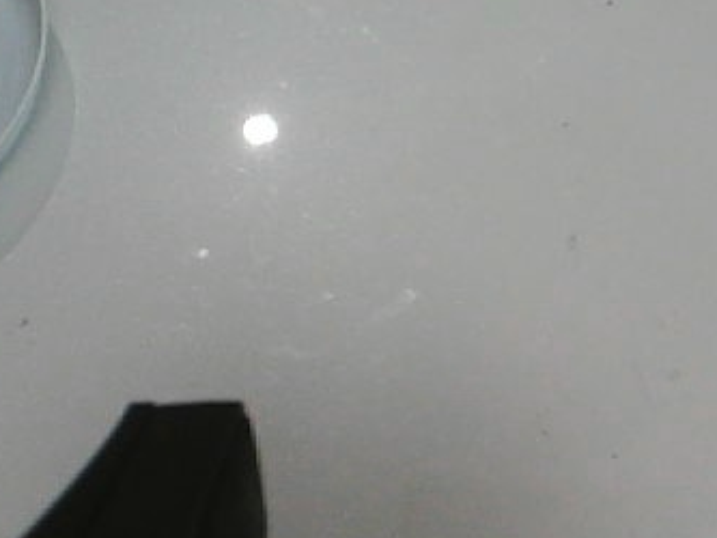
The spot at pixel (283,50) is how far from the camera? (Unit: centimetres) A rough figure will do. 44 cm.
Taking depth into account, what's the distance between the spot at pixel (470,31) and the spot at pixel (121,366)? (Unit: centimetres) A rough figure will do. 19 cm.
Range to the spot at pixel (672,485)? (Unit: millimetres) 353 mm.
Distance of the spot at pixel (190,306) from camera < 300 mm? No.
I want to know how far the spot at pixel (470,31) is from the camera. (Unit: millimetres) 438 mm.
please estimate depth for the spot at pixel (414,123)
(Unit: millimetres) 421 mm.
